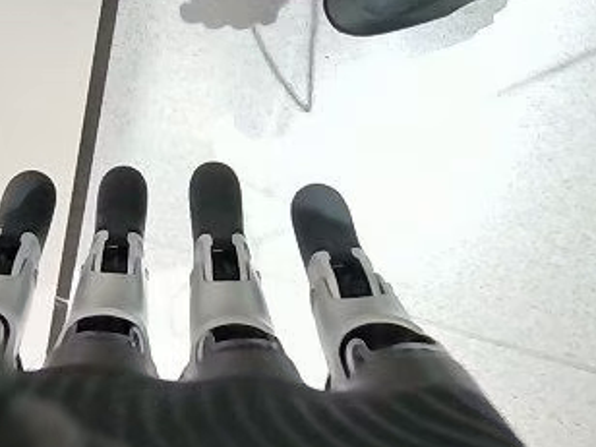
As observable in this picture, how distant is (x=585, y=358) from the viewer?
0.56 meters

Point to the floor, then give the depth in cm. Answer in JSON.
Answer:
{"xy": [558, 113], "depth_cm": 51.5}

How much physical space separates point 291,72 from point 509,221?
0.692 ft

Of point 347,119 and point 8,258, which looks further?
point 347,119

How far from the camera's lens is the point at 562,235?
538 mm

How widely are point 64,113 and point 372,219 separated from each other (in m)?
0.27

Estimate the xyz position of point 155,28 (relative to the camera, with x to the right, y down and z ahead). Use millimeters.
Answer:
(-117, -168, 476)

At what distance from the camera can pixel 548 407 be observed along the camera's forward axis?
0.57m

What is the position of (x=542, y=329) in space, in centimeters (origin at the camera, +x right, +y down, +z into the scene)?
(19.0, 8.5, 55.6)

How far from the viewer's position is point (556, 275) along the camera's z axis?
54.6 cm

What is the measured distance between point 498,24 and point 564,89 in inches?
2.76

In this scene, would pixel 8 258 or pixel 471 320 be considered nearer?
pixel 8 258

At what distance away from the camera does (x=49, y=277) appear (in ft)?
1.53

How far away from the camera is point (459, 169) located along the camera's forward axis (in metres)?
0.52

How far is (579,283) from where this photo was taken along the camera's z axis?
1.797 feet

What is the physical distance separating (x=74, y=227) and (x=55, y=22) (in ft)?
0.65

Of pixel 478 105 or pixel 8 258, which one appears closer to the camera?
pixel 8 258

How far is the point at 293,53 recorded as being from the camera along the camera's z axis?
49.1 cm
